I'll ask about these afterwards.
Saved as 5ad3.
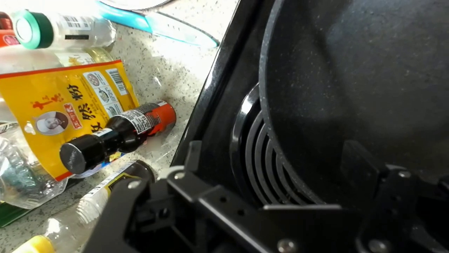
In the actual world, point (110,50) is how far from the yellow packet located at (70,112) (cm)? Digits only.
13.1
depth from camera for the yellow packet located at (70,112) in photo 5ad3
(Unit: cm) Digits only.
29.8
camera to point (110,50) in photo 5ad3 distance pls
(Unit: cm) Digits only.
38.5
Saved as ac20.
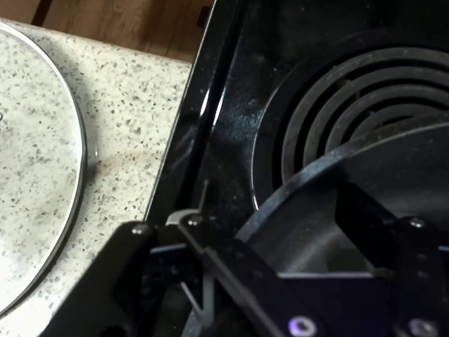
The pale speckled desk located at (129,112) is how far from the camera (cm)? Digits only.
27.2
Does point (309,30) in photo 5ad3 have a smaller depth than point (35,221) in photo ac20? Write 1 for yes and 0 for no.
1
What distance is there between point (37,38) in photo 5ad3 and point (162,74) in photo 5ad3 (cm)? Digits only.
14.6
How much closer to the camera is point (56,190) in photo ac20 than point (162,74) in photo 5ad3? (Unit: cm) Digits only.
10.7
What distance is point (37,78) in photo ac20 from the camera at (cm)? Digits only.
28.0
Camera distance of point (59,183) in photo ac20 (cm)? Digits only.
26.3
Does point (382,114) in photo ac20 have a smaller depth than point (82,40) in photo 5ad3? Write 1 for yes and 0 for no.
1
